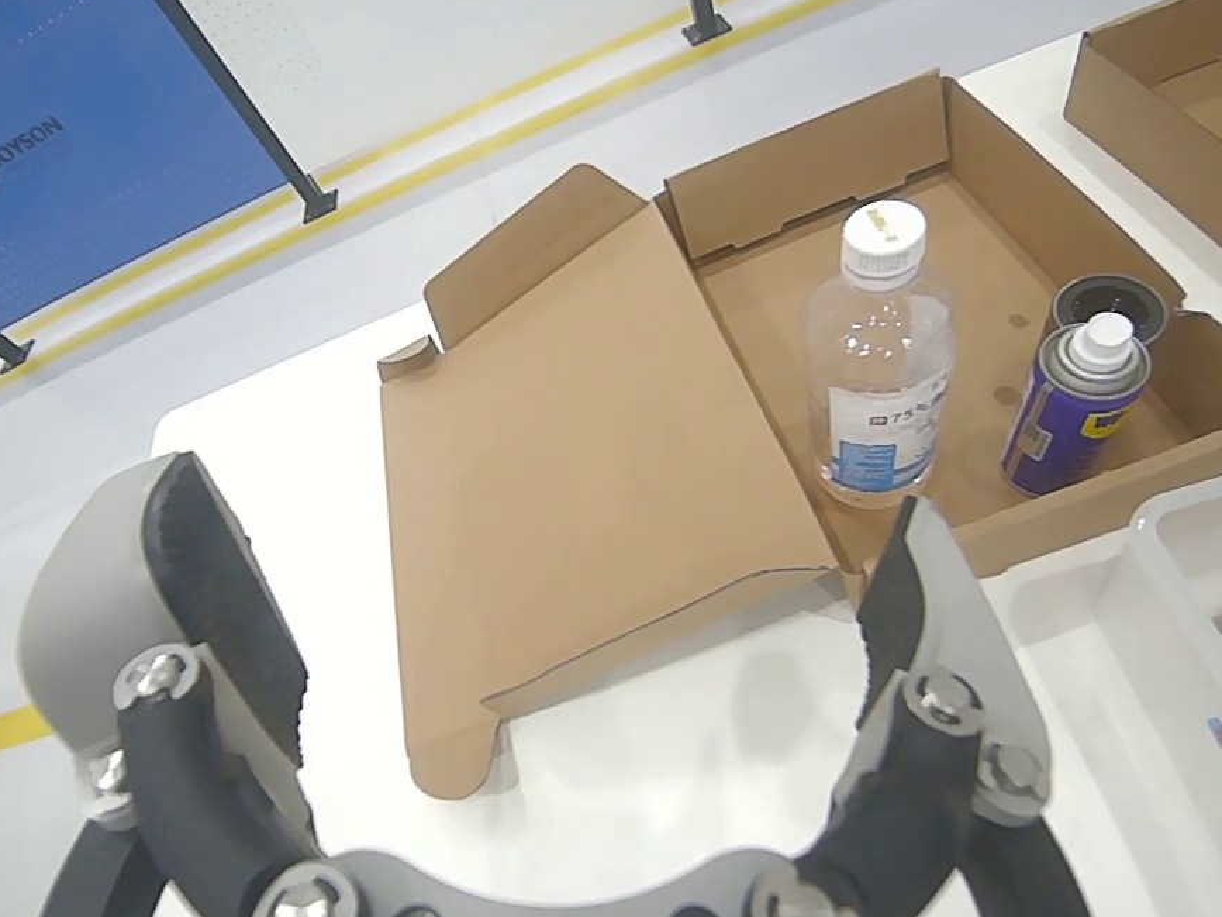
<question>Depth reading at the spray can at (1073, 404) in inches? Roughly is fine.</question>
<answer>The depth is 12 inches.</answer>
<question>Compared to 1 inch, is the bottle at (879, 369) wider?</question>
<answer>yes</answer>
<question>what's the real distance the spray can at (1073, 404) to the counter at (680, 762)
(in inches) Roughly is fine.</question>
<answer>~10 inches</answer>
